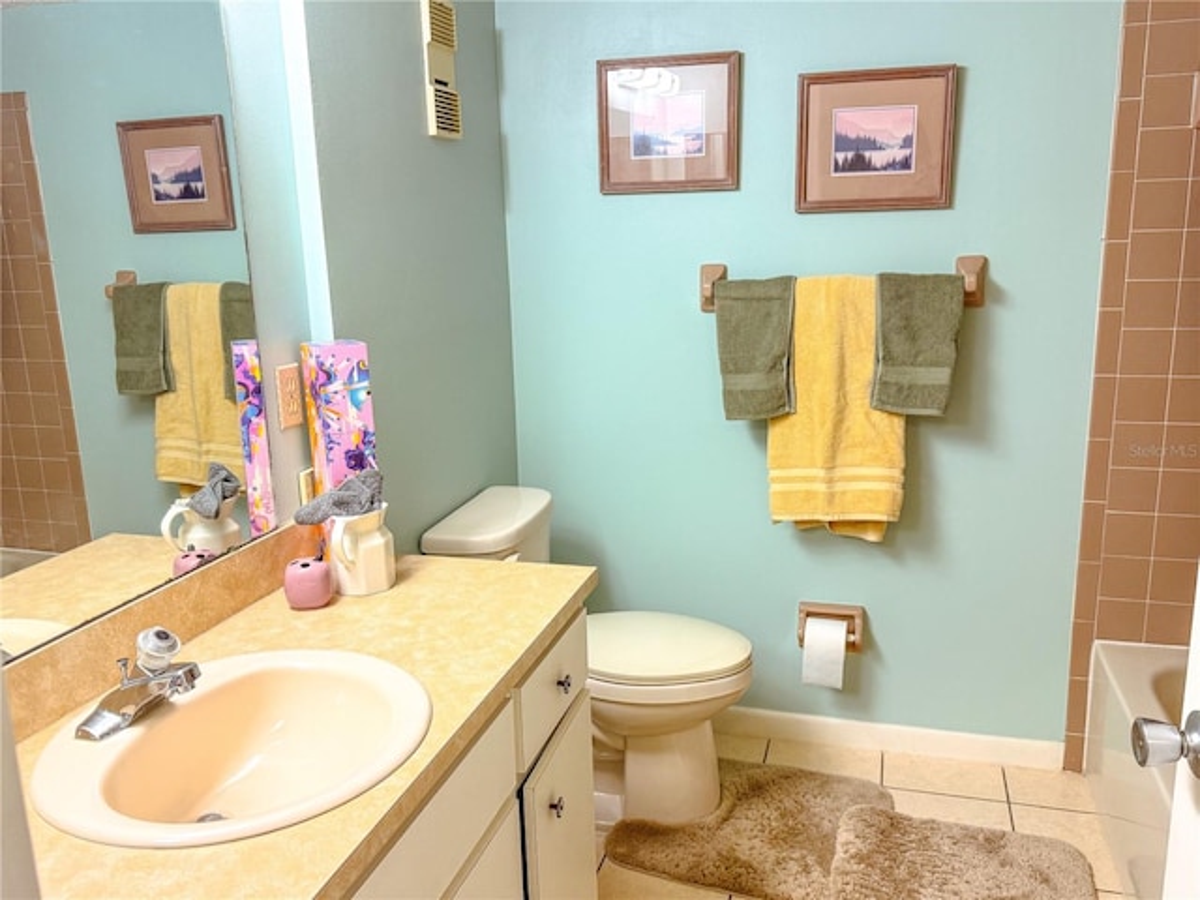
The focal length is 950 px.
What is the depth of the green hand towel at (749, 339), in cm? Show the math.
Opposite edges: (754, 278), (754, 421)
True size ≈ 36.1 cm
Size in pixels = 421 - 278 = 143 px
Depth = focal length × true size / size in pixels = 950 × 36.1 / 143 = 239.8 cm
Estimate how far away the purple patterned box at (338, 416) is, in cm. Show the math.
Opposite edges: (326, 342), (340, 484)
True size ≈ 25.8 cm
Size in pixels = √((340 - 326)² + (484 - 342)²) = 143 px
Depth = focal length × true size / size in pixels = 950 × 25.8 / 143 = 171.4 cm
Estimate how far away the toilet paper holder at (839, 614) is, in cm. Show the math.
Opposite edges: (797, 627), (866, 627)
True size ≈ 18.9 cm
Size in pixels = 866 - 797 = 69 px
Depth = focal length × true size / size in pixels = 950 × 18.9 / 69 = 260.2 cm
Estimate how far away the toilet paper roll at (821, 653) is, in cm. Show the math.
Opposite edges: (826, 617), (821, 686)
True size ≈ 18.5 cm
Size in pixels = √((826 - 821)² + (686 - 617)²) = 69 px
Depth = focal length × true size / size in pixels = 950 × 18.5 / 69 = 254.7 cm
